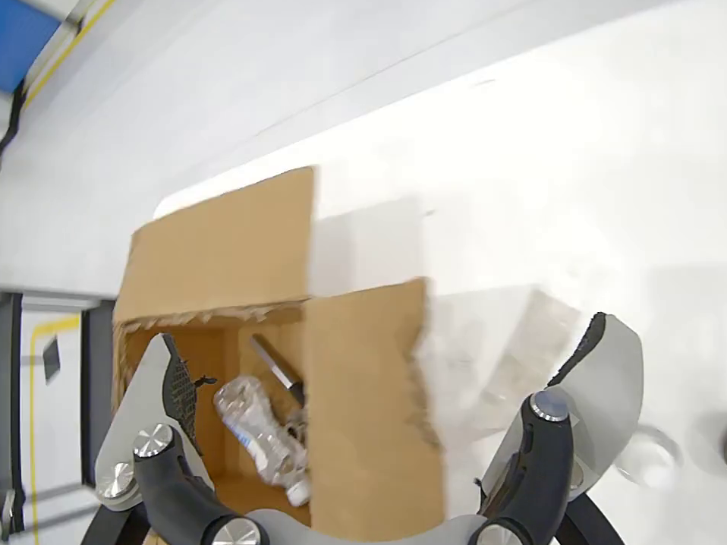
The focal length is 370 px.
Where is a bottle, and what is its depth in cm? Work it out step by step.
Position in the image: (241, 402)
Edges: (249, 454), (285, 430)
Size in pixels = √((285 - 249)² + (454 - 430)²) = 43 px
True size ≈ 5.3 cm
Distance from the camera = focal length · true size / size in pixels = 370 · 5.3 / 43 = 45.6 cm
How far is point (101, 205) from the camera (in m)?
2.284
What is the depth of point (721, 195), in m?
0.270
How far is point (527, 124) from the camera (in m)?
0.355
